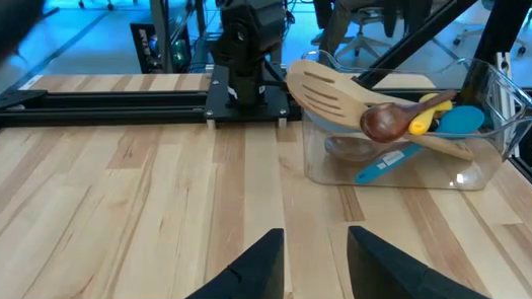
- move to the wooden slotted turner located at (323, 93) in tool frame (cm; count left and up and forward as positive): (-2.3, 3.0, 23.5)
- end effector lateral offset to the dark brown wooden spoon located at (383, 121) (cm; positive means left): -8.0
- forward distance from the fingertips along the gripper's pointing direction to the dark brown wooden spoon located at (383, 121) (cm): 22.4
